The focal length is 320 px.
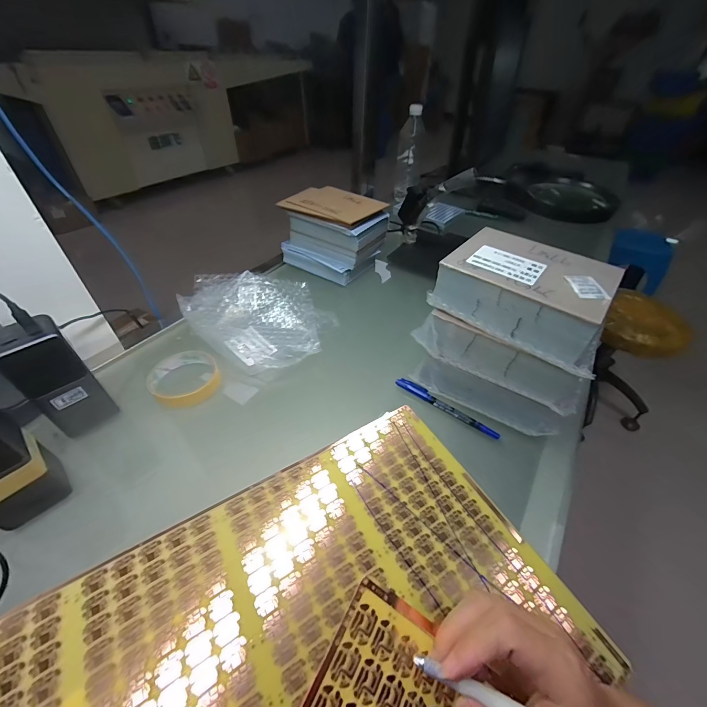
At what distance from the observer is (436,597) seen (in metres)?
0.27

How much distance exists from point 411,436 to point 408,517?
0.09 m

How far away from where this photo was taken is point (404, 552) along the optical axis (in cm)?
29.3

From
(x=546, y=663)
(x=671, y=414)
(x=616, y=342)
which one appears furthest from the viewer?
(x=671, y=414)

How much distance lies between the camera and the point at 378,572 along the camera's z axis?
282 mm

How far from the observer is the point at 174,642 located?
37.0cm

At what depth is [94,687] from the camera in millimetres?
339

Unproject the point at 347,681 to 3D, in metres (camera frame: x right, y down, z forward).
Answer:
(-0.003, 0.187, 0.186)

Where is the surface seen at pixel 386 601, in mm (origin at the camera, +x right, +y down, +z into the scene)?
(22, 161, 210)

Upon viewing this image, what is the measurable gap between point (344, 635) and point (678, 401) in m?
1.53

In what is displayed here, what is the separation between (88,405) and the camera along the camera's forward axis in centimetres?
35.6

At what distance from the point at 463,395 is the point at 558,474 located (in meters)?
0.13

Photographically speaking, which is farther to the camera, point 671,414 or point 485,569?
point 671,414

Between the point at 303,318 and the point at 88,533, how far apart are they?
0.38 metres

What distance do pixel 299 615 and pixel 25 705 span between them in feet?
0.81

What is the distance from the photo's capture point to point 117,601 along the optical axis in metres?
0.26

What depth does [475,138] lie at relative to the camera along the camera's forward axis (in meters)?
0.89

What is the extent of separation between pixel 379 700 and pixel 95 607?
0.739 ft

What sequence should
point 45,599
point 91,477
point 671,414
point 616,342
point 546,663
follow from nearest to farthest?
point 546,663 < point 45,599 < point 91,477 < point 616,342 < point 671,414

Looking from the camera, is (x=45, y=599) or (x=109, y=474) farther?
(x=109, y=474)

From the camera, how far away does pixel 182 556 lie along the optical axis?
0.28 meters

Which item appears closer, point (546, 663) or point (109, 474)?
point (546, 663)

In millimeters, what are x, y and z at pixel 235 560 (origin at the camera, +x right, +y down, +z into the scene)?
(-102, 179, 282)
